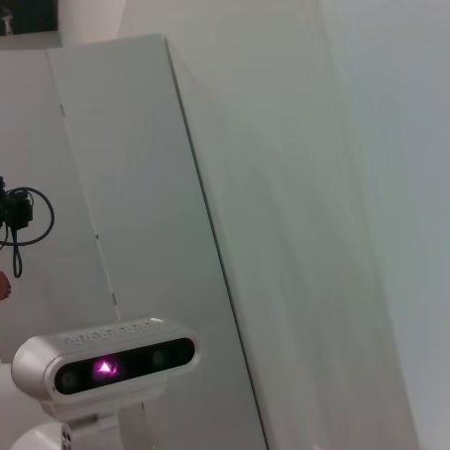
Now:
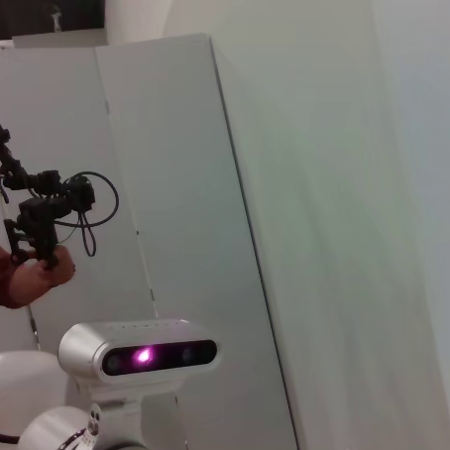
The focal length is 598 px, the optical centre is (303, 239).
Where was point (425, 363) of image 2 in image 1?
[388, 355]
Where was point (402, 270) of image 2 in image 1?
[363, 265]
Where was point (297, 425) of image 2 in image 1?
[266, 424]
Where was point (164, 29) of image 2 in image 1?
[118, 30]
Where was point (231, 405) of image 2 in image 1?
[198, 408]
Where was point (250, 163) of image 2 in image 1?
[210, 163]
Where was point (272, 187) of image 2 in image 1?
[233, 187]
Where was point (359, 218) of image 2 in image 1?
[319, 215]
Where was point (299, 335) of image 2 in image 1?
[265, 334]
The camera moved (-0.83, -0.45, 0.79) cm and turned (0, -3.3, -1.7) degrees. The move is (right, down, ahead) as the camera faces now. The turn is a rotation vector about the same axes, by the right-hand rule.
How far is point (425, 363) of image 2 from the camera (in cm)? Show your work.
In image 1: (388, 355)
Lens distortion: small
With the camera's turn undone = (388, 355) rotated by (0, 3.3, 1.7) degrees = (420, 359)
Disparity in x = 420 - 425 = -5 px, too small to triangulate
Estimated depth ≈ 113.5 cm
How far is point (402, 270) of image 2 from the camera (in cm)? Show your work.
In image 1: (363, 265)
Lens distortion: small
With the camera's turn undone = (363, 265) rotated by (0, 3.3, 1.7) degrees = (397, 267)
Disparity in x = 397 - 402 = -5 px, too small to triangulate
Estimated depth ≈ 114.0 cm
